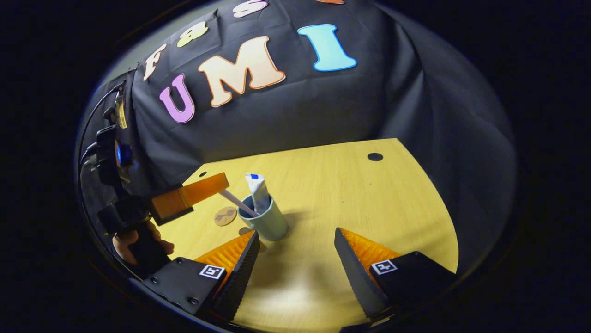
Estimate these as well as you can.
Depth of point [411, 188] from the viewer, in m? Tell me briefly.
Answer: It's about 0.278 m away.
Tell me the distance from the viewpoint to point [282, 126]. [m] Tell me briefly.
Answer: Close to 0.604 m.
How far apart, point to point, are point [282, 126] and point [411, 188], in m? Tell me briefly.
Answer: About 0.536 m apart.
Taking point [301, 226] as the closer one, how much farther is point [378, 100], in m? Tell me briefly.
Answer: Depth difference is 0.165 m.
